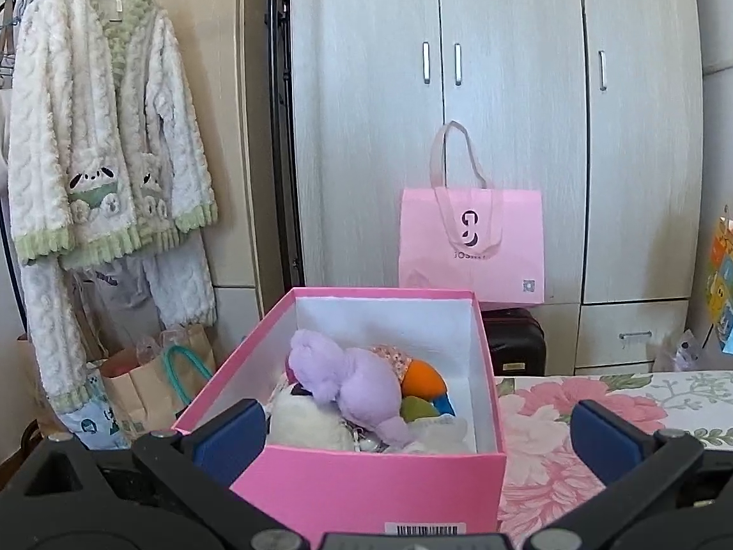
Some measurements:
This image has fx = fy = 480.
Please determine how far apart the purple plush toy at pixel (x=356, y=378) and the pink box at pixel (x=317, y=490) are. Around 11.8 cm.
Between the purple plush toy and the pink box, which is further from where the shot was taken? The purple plush toy.
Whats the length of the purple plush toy Around 9.9 cm.
